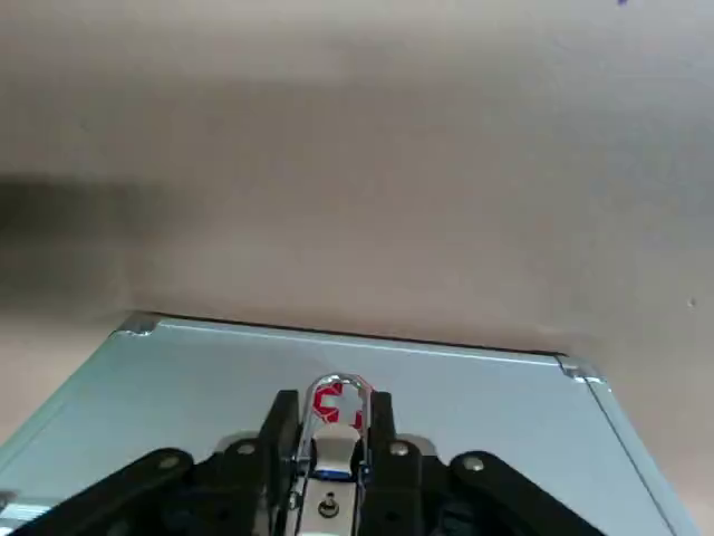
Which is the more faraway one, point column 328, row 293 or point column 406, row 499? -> Point column 328, row 293.
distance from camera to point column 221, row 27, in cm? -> 16.8 cm.
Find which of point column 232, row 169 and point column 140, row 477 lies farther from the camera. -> Point column 232, row 169.
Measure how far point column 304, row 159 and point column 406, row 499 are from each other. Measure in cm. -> 14.6 cm.
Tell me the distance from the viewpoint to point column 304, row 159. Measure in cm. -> 19.0 cm.
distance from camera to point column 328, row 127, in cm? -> 18.3 cm.
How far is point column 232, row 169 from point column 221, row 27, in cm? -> 5.6 cm.
